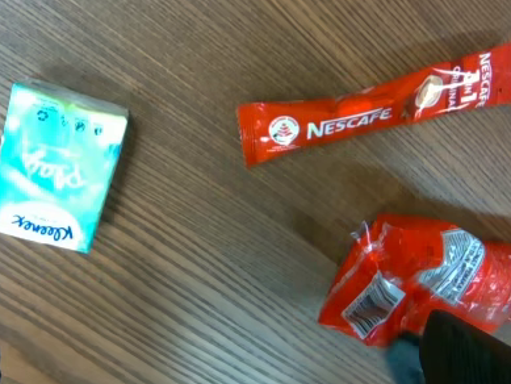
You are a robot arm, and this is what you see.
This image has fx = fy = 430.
To pick up the teal packet at (65, 125), how wide is it across? A rough figure will do.

50 millimetres

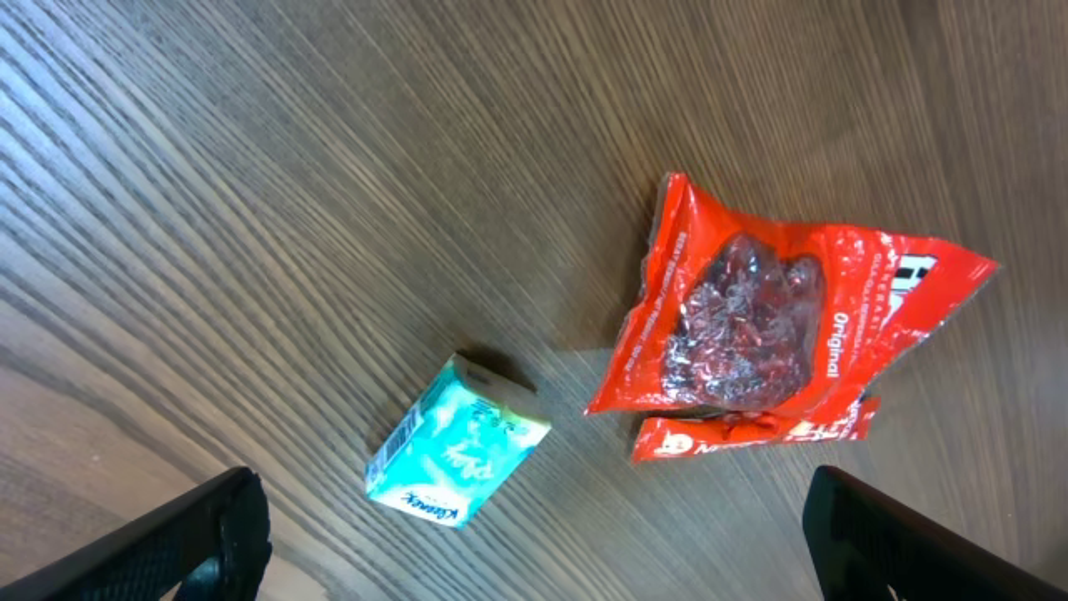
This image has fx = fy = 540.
To pick up the packet at (461, 441), how wide is it across? A rough figure will do.

52 millimetres

